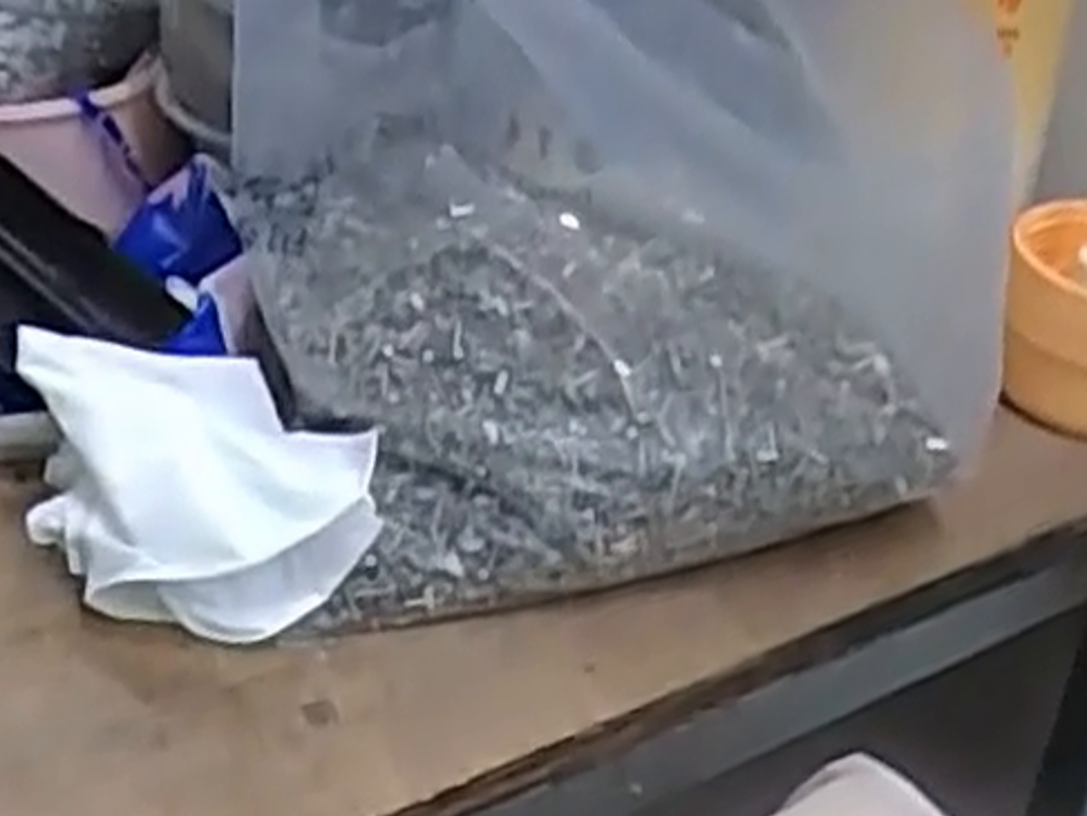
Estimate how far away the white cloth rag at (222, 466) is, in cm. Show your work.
Edges: (25, 523), (383, 523)
Actual span ≈ 8.6 cm
Apparent span = 383 − 25 = 358 px
Focal length ≈ 1640 px
Depth = focal length × actual span / apparent span = 1640 × 8.6 / 358 = 39.4 cm
